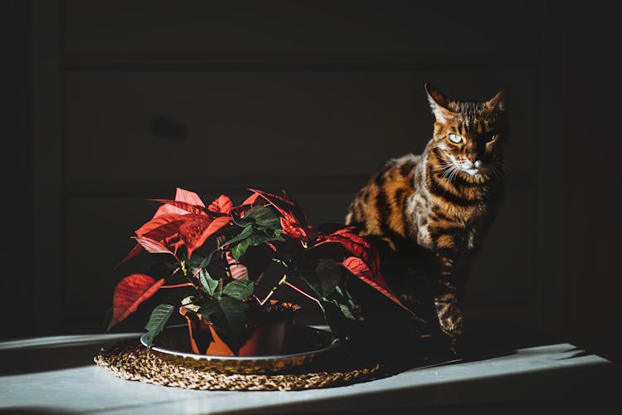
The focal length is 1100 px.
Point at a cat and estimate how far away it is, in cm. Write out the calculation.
Position in the image: (437, 207)
Edges: (412, 310), (467, 100)
Apparent size = √((467 − 412)² + (310 − 100)²) = 217 px
True size ≈ 31.2 cm
Distance from the camera = focal length × true size ÷ apparent size = 1100 × 31.2 ÷ 217 = 158.2 cm
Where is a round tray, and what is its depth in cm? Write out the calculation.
Position in the image: (243, 364)
Edges: (145, 346), (337, 344)
Apparent size = √((337 − 145)² + (346 − 344)²) = 192 px
True size ≈ 24.5 cm
Distance from the camera = focal length × true size ÷ apparent size = 1100 × 24.5 ÷ 192 = 140.4 cm
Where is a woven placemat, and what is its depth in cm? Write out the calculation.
Position in the image: (206, 380)
Edges: (96, 363), (385, 375)
Apparent size = √((385 − 96)² + (375 − 363)²) = 289 px
True size ≈ 36.4 cm
Distance from the camera = focal length × true size ÷ apparent size = 1100 × 36.4 ÷ 289 = 138.5 cm
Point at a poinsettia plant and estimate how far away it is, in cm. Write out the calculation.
Position in the image: (245, 262)
Edges: (123, 260), (379, 265)
Apparent size = √((379 − 123)² + (265 − 260)²) = 256 px
True size ≈ 33.3 cm
Distance from the camera = focal length × true size ÷ apparent size = 1100 × 33.3 ÷ 256 = 143.1 cm
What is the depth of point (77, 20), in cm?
213.5
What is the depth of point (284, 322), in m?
1.407
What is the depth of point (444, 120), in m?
1.598
